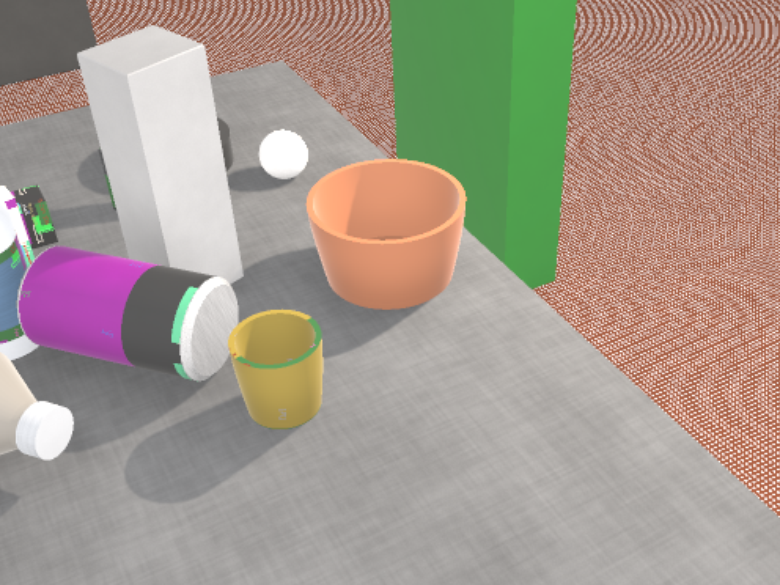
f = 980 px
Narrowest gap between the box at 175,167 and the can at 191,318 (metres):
0.009
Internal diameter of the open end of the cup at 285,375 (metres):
0.047
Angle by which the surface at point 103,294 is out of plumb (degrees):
56
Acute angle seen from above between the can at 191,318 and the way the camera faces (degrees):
68
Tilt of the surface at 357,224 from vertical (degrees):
10
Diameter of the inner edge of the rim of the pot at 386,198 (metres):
0.101
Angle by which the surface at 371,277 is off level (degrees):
81
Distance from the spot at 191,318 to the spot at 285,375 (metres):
0.072
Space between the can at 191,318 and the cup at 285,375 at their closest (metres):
0.024
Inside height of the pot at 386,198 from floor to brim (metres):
0.059
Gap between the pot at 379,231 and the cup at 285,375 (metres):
0.069
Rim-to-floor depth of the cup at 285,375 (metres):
0.047
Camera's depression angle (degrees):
37
